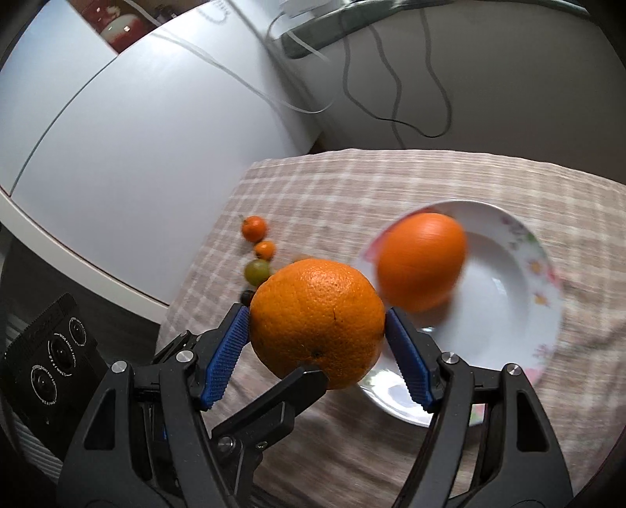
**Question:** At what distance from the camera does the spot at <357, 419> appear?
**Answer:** 15.6 cm

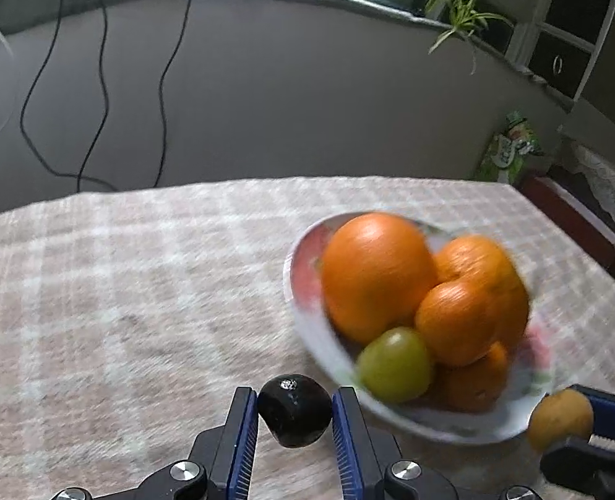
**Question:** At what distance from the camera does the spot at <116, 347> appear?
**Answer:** 17.4 cm

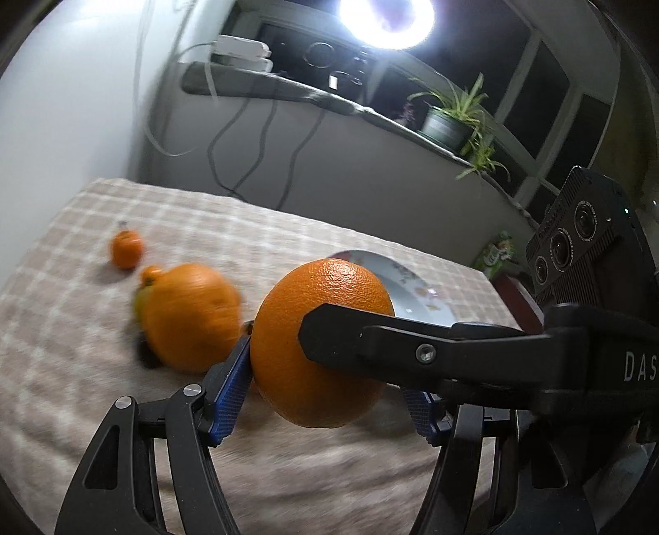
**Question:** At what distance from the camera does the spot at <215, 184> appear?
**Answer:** 54.8 cm

